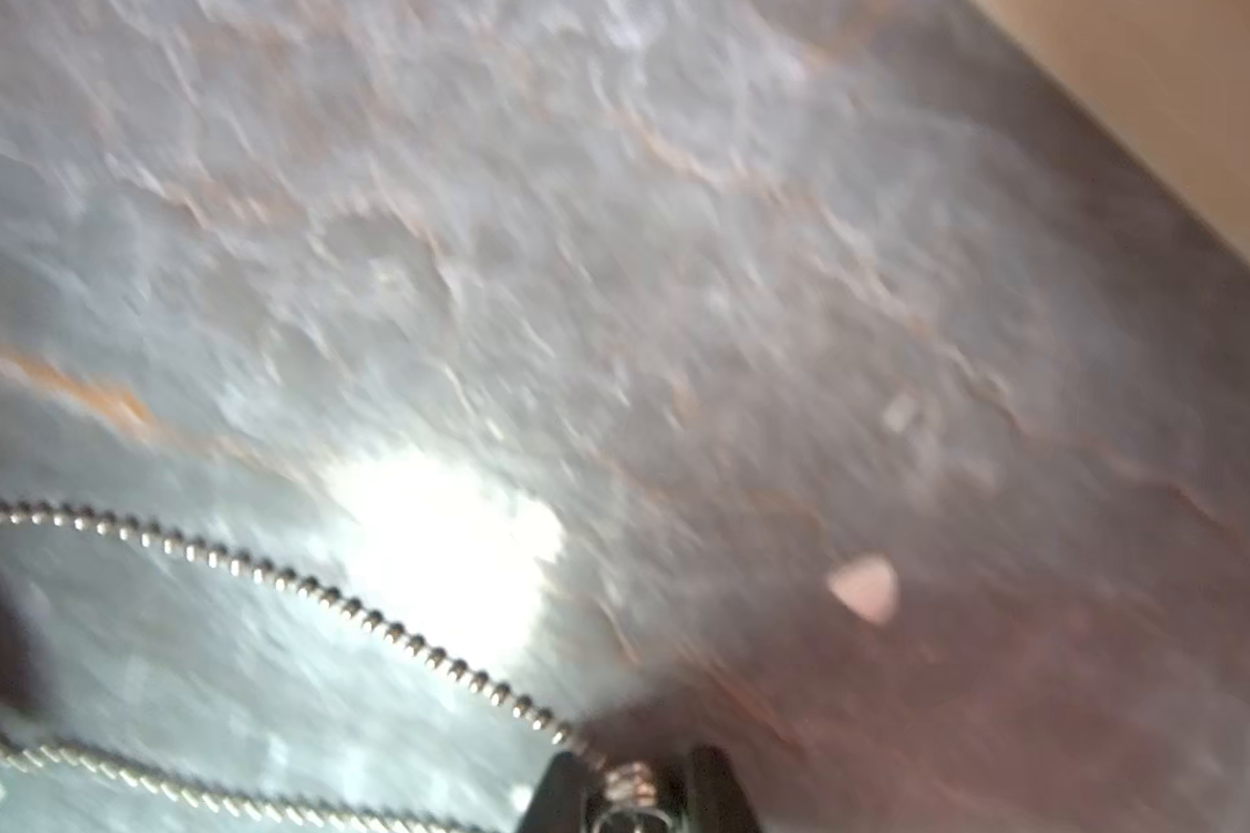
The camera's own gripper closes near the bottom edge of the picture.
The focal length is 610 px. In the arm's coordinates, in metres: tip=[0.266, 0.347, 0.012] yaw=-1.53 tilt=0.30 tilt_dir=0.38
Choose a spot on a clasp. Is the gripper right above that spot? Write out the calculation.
Clasp: at (628, 827)
Where the gripper would land: (635, 790)
Offset right in the image ≈ -0.001 m
Offset up in the image ≈ -0.006 m
Image right, in the arm's axes = (cos(yaw), sin(yaw)) = (cos(-1.53), sin(-1.53)) = (0.041, -0.999)
Image up, in the arm's axes = (-sin(yaw), cos(yaw)) = (0.999, 0.041)
Move = offset right × image right + offset up × image up = -0.001 × (0.041, -0.999) + (-0.006) × (0.999, 0.041) = (-0.006, 0.001) m
New position = tip + move = (0.266, 0.347) + (-0.006, 0.001) = (0.260, 0.348) m
Length of the move = √((-0.006)² + 0.001²) = 0.006 m
Lined up (within 0.02 m)? 0.006 < 0.02, so yes
